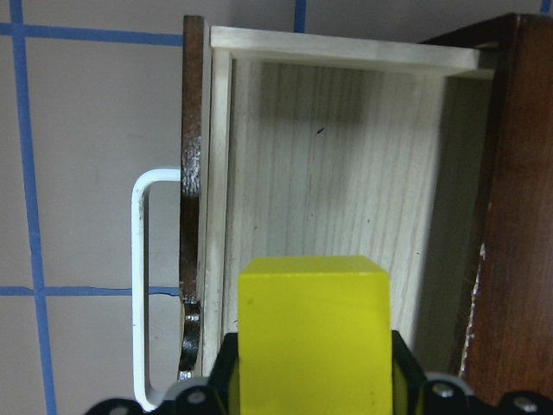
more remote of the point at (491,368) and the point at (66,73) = The point at (66,73).
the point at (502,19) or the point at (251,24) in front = The point at (502,19).
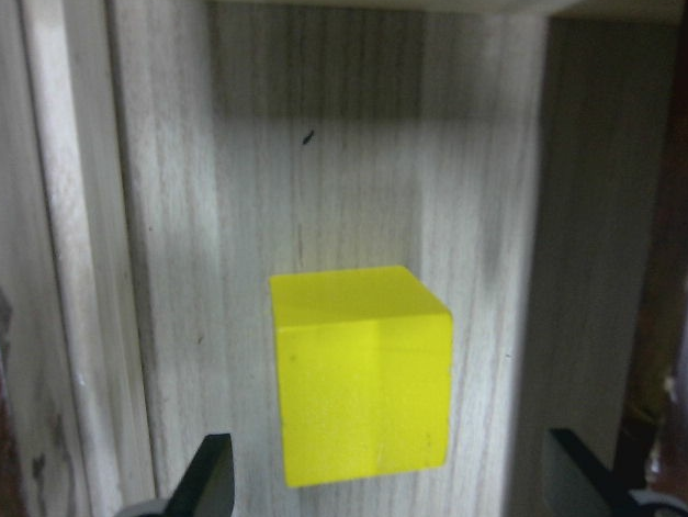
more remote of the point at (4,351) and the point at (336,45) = The point at (336,45).
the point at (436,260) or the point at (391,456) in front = The point at (391,456).
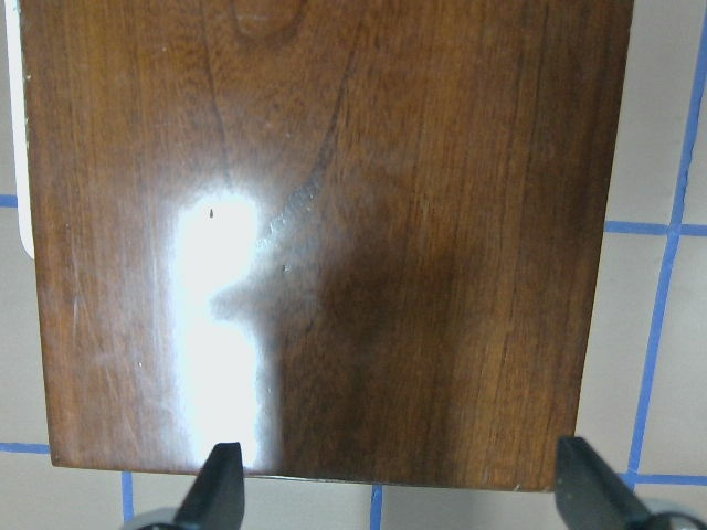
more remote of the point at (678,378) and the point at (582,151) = The point at (678,378).
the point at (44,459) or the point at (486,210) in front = The point at (486,210).
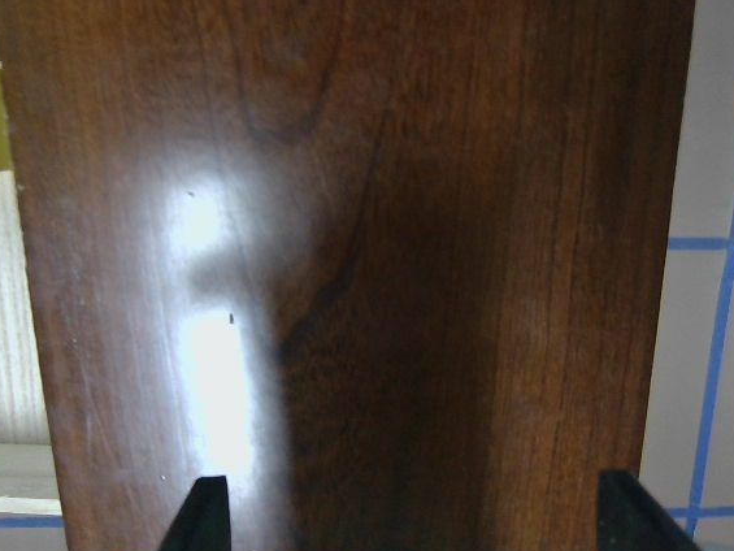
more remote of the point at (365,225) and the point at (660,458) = The point at (660,458).
